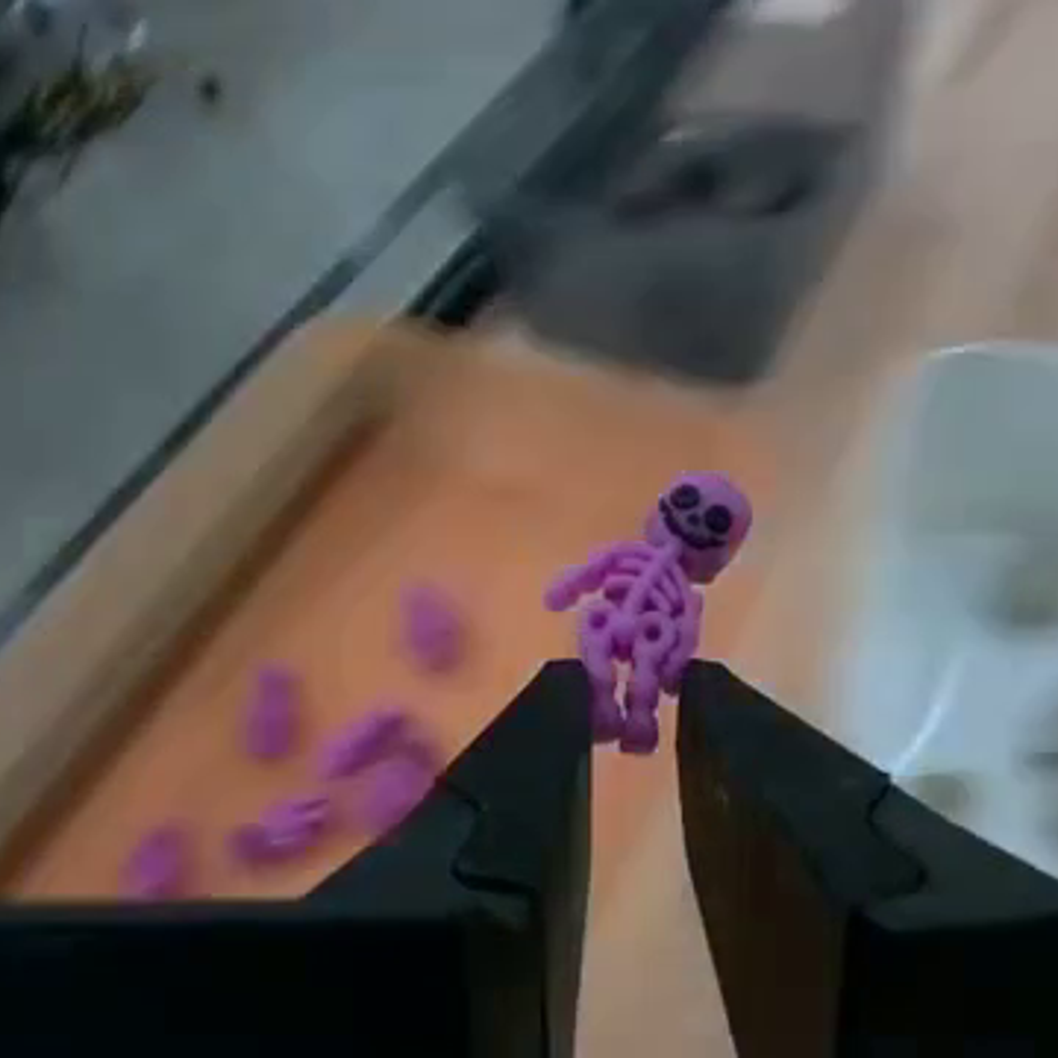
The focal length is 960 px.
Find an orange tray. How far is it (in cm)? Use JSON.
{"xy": [160, 747], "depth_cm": 33.9}
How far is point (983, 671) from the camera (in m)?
0.289
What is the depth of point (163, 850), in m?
0.307
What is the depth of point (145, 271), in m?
2.045
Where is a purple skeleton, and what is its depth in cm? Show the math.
Location: (650, 598)
Edges: (567, 568), (699, 624)
Apparent size = sqrt((699 - 567)**2 + (624 - 568)**2) = 143 px
Physical size ~ 1.6 cm
Distance = focal length * physical size / apparent size = 960 * 1.6 / 143 = 10.7 cm
